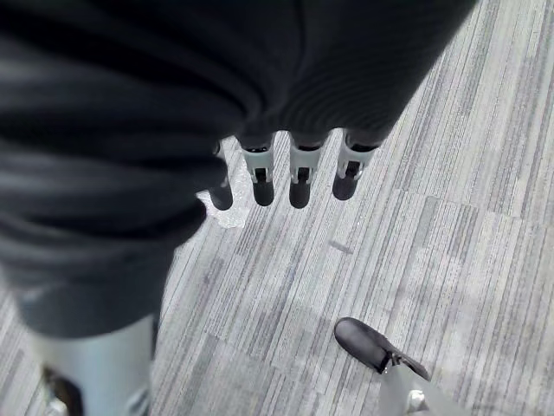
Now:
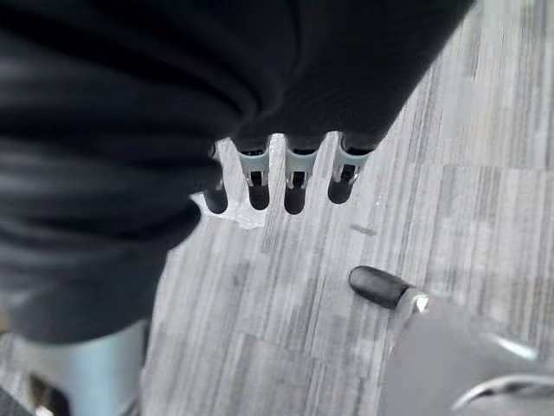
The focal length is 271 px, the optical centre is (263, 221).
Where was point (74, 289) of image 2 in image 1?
on the gripper
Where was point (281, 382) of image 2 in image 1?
[238, 388]
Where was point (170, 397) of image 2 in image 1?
hidden
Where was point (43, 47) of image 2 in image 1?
on the gripper
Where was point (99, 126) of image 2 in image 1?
on the gripper
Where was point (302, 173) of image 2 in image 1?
moved
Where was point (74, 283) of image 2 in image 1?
on the gripper
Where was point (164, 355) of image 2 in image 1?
hidden
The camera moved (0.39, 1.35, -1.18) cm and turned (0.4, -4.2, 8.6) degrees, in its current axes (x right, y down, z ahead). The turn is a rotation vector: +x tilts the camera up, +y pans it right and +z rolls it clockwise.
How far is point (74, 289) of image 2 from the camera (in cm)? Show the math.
Same point in image 1: it moves with the camera, so can't triangulate
Depth ≈ 6.7 cm
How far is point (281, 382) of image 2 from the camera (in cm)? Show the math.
Same point in image 1: (238, 388)
Lens distortion: small
Without the rotation = (238, 388) rotated by (-0.4, 4.2, -8.6) degrees = (283, 391)
Parallax in y = 391 - 382 = 9 px, too small to triangulate
Depth ≈ 63.6 cm
